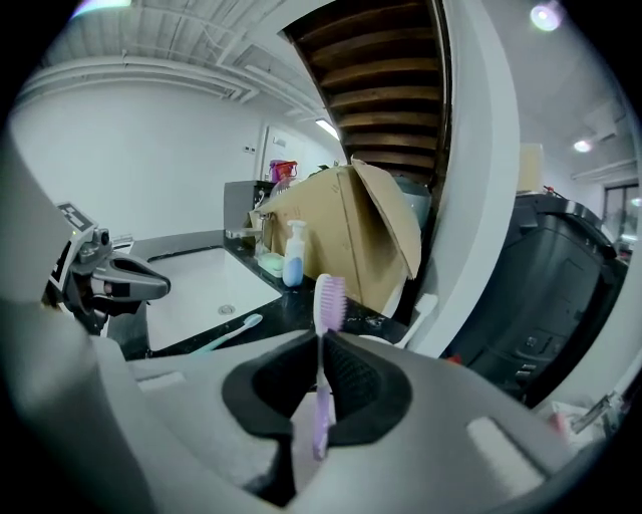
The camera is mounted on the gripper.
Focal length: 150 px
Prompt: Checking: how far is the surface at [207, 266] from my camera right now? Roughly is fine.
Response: 50 cm.

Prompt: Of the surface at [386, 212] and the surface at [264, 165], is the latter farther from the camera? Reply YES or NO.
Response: YES.

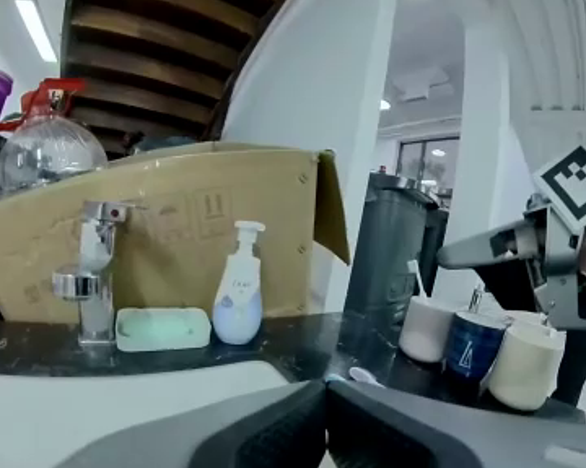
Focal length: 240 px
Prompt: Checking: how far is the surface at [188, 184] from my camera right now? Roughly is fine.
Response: 32 cm.

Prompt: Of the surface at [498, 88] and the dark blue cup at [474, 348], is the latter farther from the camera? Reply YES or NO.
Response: NO.

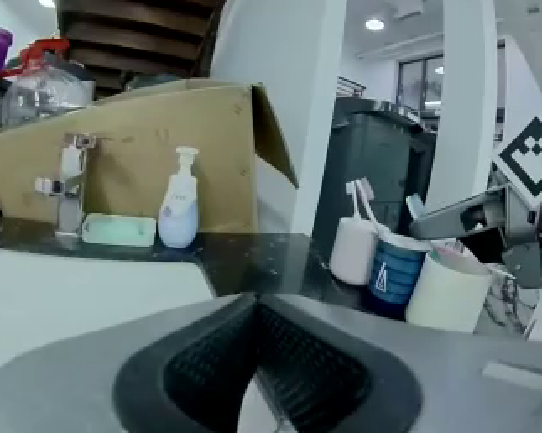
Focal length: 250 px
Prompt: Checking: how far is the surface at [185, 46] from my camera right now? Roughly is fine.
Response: 174 cm.

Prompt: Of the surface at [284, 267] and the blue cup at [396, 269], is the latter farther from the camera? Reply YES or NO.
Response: NO.

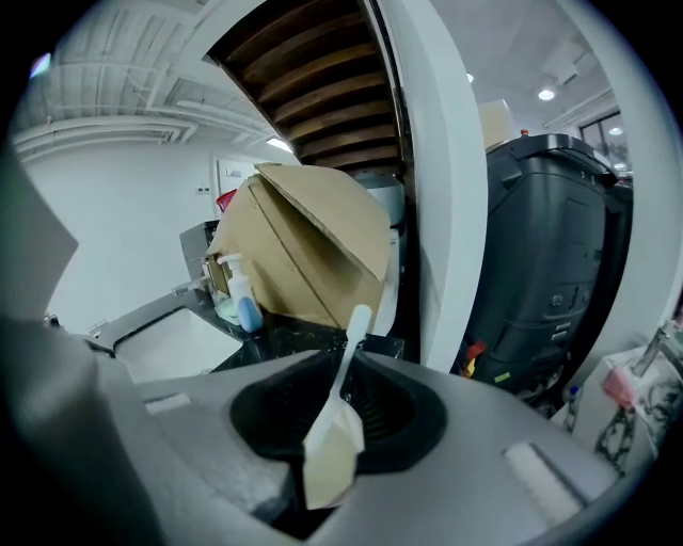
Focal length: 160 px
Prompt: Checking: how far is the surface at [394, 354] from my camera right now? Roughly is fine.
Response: 24 cm.

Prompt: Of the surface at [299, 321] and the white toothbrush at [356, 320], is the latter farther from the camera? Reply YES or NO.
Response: NO.

